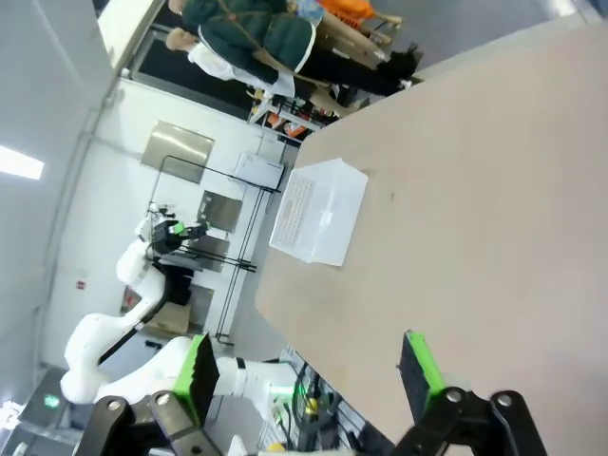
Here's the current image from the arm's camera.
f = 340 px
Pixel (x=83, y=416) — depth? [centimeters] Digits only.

372.3

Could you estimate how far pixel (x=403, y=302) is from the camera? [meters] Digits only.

0.494

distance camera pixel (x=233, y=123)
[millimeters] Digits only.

4187

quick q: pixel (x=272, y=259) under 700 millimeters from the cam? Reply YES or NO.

NO

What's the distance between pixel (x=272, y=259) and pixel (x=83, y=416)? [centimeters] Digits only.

472.6

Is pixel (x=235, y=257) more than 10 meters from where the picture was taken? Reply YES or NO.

NO

